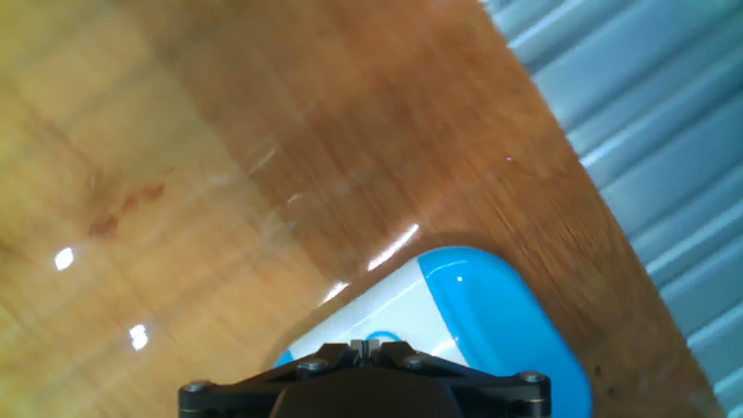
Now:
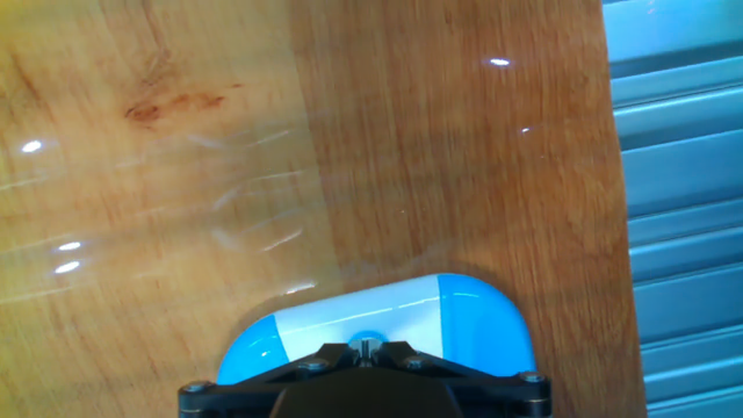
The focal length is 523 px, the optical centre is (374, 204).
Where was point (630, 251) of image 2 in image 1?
[584, 160]
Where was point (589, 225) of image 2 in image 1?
[534, 156]
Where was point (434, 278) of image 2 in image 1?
[415, 261]
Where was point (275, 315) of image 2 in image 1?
[292, 345]
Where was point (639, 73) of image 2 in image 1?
[521, 0]
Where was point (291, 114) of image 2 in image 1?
[228, 173]
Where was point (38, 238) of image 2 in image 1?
[69, 365]
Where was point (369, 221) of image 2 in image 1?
[337, 234]
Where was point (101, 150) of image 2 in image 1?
[84, 272]
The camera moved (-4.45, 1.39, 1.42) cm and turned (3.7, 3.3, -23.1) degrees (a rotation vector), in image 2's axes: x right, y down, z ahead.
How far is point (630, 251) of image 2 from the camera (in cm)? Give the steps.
Match in image 1: (584, 160)
Lens distortion: small
Corrected for the turn = (584, 160) rotated by (-3.7, -3.3, 23.1) degrees = (545, 272)
Shift in x = 545 - 630 = -85 px
Pixels from centre = 545 - 374 = 171 px
Depth = (focal length * move right - pixels from centre * move ahead) / shift = (523 * (-4.45) - 171 * 1.42) / (-85) = (-2327.35 - 242.82) / (-85) = -2570.17 / (-85) = 30.2 cm
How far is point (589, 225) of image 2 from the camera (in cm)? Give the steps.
Match in image 1: (534, 156)
Lens distortion: small
Corrected for the turn = (534, 156) rotated by (-3.7, -3.3, 23.1) degrees = (502, 249)
Shift in x = 502 - 589 = -87 px
Pixels from centre = 502 - 374 = 128 px
Depth = (focal length * move right - pixels from centre * move ahead) / shift = (523 * (-4.45) - 128 * 1.42) / (-87) = (-2327.35 - 181.76) / (-87) = -2509.11 / (-87) = 28.8 cm
